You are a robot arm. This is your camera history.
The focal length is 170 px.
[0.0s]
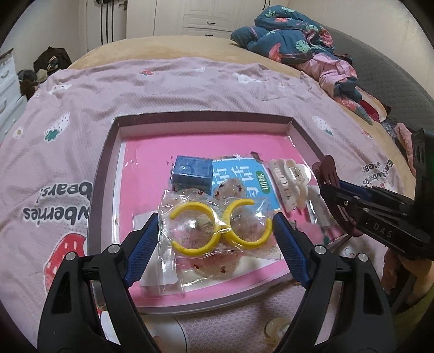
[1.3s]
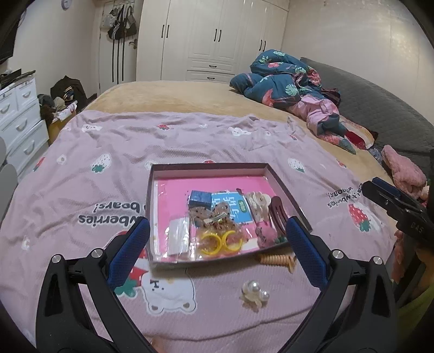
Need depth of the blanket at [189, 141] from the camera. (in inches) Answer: 20.0
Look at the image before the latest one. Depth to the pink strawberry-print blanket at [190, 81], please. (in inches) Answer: 13.5
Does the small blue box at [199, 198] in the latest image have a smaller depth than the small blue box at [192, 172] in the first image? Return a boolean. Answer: False
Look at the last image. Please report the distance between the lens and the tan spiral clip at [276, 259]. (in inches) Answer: 9.9
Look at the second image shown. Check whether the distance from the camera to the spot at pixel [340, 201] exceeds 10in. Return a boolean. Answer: True
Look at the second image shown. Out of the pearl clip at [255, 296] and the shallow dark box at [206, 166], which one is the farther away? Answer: shallow dark box
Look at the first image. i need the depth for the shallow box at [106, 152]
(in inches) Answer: 6.3
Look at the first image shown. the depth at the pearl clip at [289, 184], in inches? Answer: 7.5
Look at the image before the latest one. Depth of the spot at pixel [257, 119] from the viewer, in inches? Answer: 10.5
